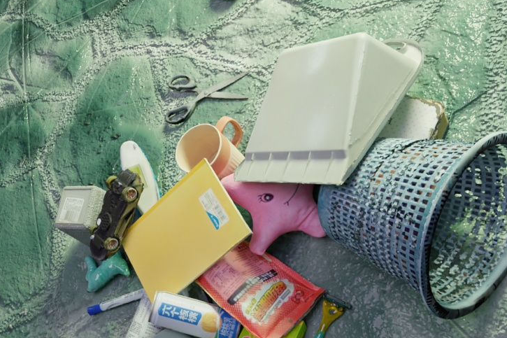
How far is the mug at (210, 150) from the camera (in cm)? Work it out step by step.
Edges: (175, 157), (244, 157)
True size ≈ 11.2 cm
Size in the image = 244 − 175 = 69 px
Focal length ≈ 640 px
Depth = focal length × true size / size in the image = 640 × 11.2 / 69 = 103.9 cm
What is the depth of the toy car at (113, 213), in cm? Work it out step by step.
Edges: (130, 168), (102, 261)
True size ≈ 15.8 cm
Size in the image = √((130 − 102)² + (261 − 168)²) = 97 px
Depth = focal length × true size / size in the image = 640 × 15.8 / 97 = 104.2 cm
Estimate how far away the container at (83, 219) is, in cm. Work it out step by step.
Edges: (95, 185), (80, 242)
True size ≈ 10.4 cm
Size in the image = √((95 − 80)² + (242 − 185)²) = 59 px
Depth = focal length × true size / size in the image = 640 × 10.4 / 59 = 112.8 cm
